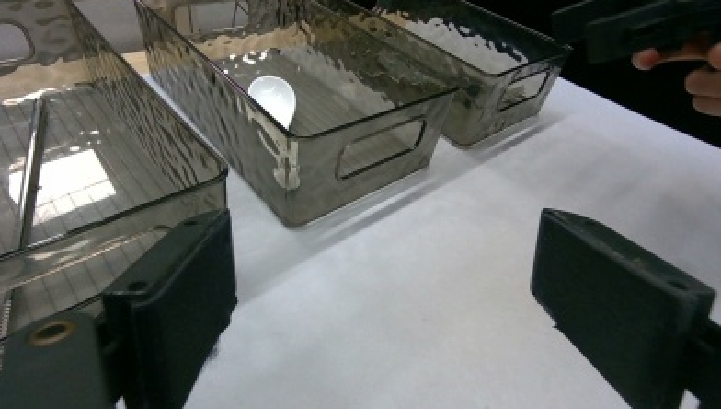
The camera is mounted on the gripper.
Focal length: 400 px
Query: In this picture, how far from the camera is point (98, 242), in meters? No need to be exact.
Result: 0.16 meters
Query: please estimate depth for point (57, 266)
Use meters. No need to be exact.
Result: 0.16 meters
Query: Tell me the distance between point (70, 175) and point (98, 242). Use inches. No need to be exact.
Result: 6 inches
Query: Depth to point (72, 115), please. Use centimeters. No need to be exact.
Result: 32 centimeters
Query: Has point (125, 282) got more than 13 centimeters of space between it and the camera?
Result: no
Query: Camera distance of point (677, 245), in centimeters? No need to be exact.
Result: 33 centimeters
